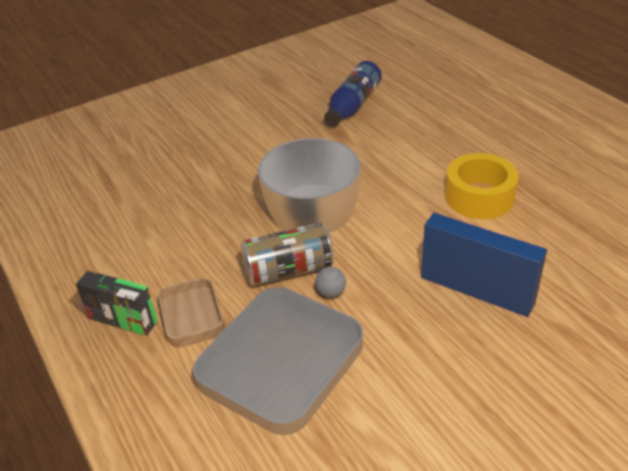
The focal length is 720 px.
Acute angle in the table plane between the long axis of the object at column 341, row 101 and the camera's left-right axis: 65°
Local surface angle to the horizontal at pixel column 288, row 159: 84°
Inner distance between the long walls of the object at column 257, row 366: 6 inches
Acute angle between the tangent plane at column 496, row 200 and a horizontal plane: 90°
